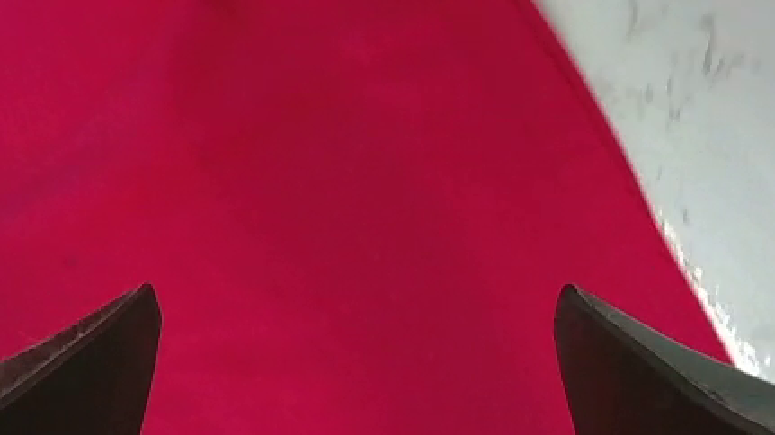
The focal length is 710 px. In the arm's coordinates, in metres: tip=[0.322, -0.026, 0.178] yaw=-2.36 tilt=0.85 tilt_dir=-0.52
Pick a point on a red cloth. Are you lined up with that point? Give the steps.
Red cloth: at (209, 56)
Spot straight below the gripper: (464, 237)
Error right in the picture ≈ -0.116 m
Error up in the picture ≈ 0.082 m
Picture right, in the arm's axes = (cos(yaw), sin(yaw)) = (cos(-2.36), sin(-2.36)) = (-0.710, -0.704)
Picture up, in the arm's axes = (-sin(yaw), cos(yaw)) = (0.704, -0.710)
Move = error right · picture right + error up · picture up = -0.116 · (-0.710, -0.704) + 0.082 · (0.704, -0.710) = (0.140, 0.023) m
Target = tip + move = (0.322, -0.026) + (0.140, 0.023) = (0.462, -0.003) m
Length of the move = √(0.140² + 0.023²) = 0.142 m
Lined up (within 0.02 m)? 0.142 ≥ 0.02, so no
